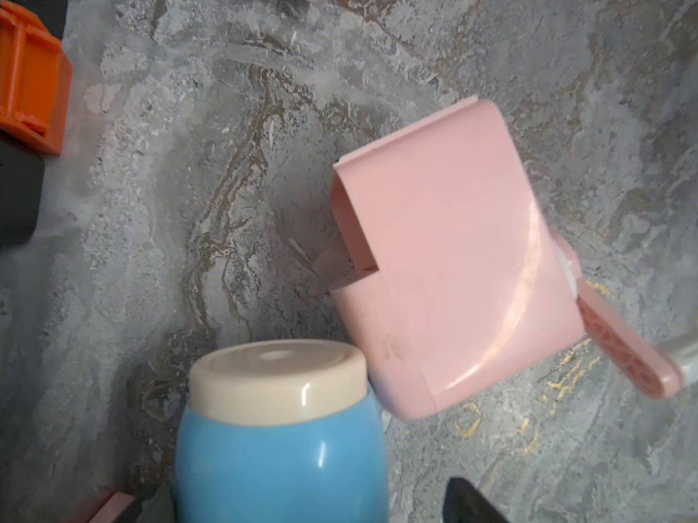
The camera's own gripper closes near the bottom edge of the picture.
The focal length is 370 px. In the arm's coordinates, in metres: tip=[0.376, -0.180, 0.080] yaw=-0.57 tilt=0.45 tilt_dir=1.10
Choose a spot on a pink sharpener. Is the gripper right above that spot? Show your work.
Pink sharpener: pixel (469, 299)
Going straight down, the gripper lands at: (313, 502)
Gap right in the picture ≈ 0.045 m
Gap up in the picture ≈ 0.049 m
Picture right, in the arm's axes = (cos(yaw), sin(yaw)) = (cos(-0.57), sin(-0.57)) = (0.842, -0.540)
Picture up, in the arm's axes = (-sin(yaw), cos(yaw)) = (0.540, 0.842)
Move = gap right × picture right + gap up × picture up = 0.045 × (0.842, -0.540) + 0.049 × (0.540, 0.842) = (0.064, 0.017) m
Goal = tip + move = (0.376, -0.180) + (0.064, 0.017) = (0.440, -0.163) m
Distance to move = √(0.064² + 0.017²) = 0.066 m
Lined up (within 0.02 m)? 0.066 ≥ 0.02, so no
